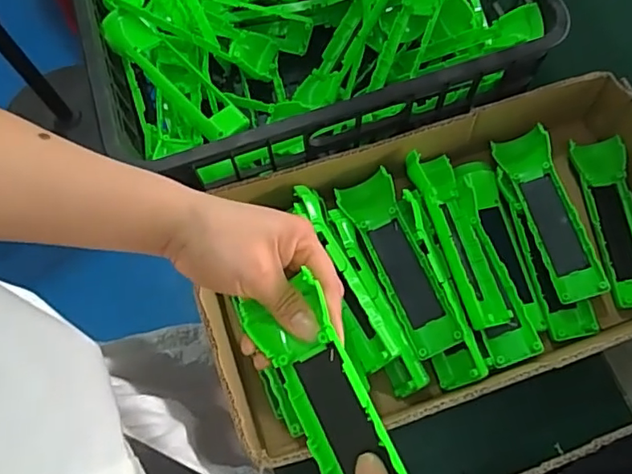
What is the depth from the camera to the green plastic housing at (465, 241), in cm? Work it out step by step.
Edge pixels: (416, 154), (492, 328)
Actual span parallel to the image plane ~ 16.8 cm
Span in the image = sqrt((492 - 416)**2 + (328 - 154)**2) = 190 px
Focal length ~ 550 px
Distance from the camera = focal length * actual span / span in the image = 550 * 16.8 / 190 = 48.6 cm
